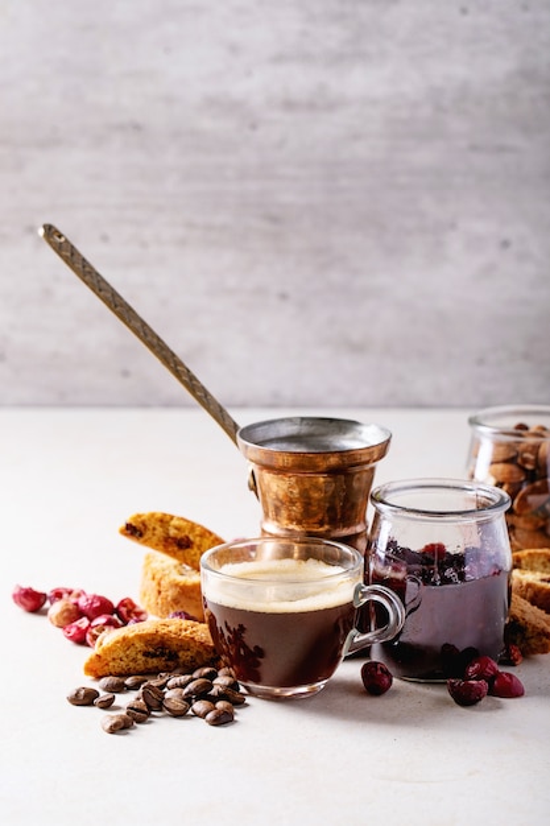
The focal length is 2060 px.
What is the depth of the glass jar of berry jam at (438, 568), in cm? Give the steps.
Endpoints: (437, 480), (437, 683)
True size ≈ 8.4 cm
Size in pixels = 683 - 480 = 203 px
Depth = focal length * true size / size in pixels = 2060 * 8.4 / 203 = 85.2 cm
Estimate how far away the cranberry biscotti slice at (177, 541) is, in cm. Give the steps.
Endpoints: (118, 530), (223, 541)
True size ≈ 4.7 cm
Size in pixels = sqrt((223 - 118)^2 + (541 - 530)^2) = 106 px
Depth = focal length * true size / size in pixels = 2060 * 4.7 / 106 = 91.3 cm
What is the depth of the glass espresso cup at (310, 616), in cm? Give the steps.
Endpoints: (204, 614), (404, 614)
True size ≈ 8.1 cm
Size in pixels = 404 - 204 = 200 px
Depth = focal length * true size / size in pixels = 2060 * 8.1 / 200 = 83.4 cm
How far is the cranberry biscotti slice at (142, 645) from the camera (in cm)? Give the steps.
Endpoints: (83, 664), (215, 650)
True size ≈ 5.6 cm
Size in pixels = sqrt((215 - 83)^2 + (664 - 650)^2) = 133 px
Depth = focal length * true size / size in pixels = 2060 * 5.6 / 133 = 86.7 cm
